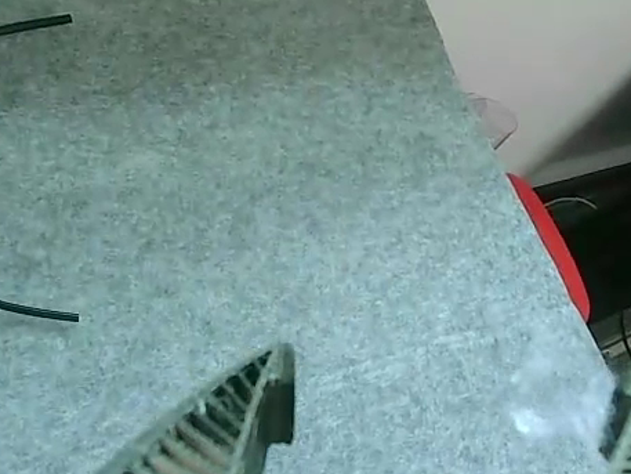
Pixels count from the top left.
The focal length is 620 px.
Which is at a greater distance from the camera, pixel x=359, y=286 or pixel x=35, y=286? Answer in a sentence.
Between pixel x=359, y=286 and pixel x=35, y=286, the object deeper in the scene is pixel x=359, y=286.
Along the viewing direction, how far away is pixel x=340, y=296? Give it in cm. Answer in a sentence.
The camera's distance to pixel x=340, y=296 comes out to 38.2cm.
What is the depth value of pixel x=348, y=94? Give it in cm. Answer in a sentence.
Pixel x=348, y=94 appears at a camera distance of 44.4cm.
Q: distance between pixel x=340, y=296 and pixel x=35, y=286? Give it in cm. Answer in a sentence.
The straight-line distance between pixel x=340, y=296 and pixel x=35, y=286 is 16.8cm.
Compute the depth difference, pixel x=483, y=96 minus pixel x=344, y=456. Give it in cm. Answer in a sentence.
From the viewpoint, pixel x=483, y=96 is farther than pixel x=344, y=456 by approximately 42.4cm.
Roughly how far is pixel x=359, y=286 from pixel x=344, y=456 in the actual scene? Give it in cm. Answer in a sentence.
The 3D distance between pixel x=359, y=286 and pixel x=344, y=456 comes to 10.1cm.
